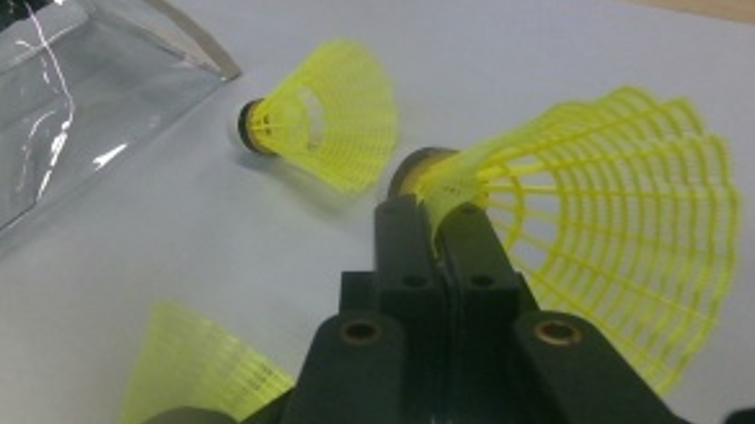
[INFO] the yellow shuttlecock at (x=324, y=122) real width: 2.2 inches
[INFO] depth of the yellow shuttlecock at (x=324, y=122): 10.3 inches
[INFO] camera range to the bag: 16.6 inches
